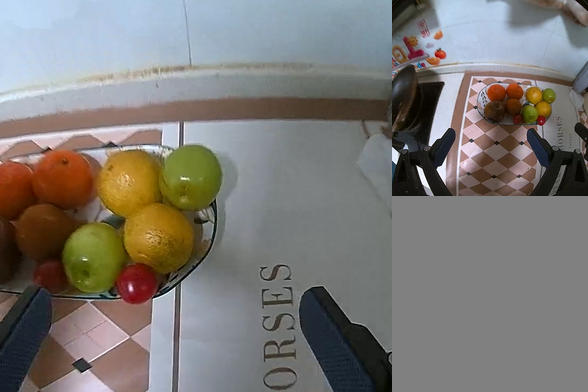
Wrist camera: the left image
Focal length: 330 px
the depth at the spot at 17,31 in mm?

305 mm from the camera.

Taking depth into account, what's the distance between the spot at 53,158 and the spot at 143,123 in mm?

Straight line: 128 mm.

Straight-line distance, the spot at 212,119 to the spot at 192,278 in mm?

I get 190 mm.

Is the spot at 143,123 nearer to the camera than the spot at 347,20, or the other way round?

Going with the spot at 347,20.

